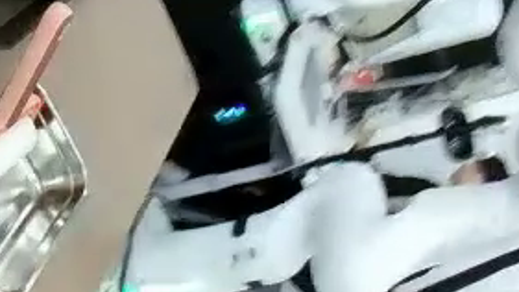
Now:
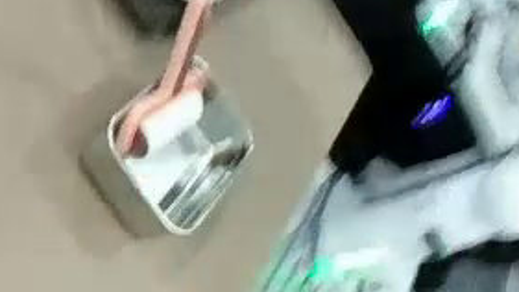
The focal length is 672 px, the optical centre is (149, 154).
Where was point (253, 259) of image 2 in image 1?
out of view
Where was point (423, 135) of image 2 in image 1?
[217, 137]
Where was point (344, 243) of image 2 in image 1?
[154, 269]
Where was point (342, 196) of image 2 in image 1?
[153, 218]
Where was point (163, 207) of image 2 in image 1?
out of view
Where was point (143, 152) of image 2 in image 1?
out of view
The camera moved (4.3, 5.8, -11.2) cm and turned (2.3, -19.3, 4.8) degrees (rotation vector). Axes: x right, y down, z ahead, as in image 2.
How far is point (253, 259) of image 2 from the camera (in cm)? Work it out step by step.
Match in image 1: out of view, so can't triangulate
Estimated depth ≈ 73.6 cm
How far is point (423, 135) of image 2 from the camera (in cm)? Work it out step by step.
Match in image 1: (217, 137)
Lens distortion: too large to triangulate
Estimated depth ≈ 278.2 cm
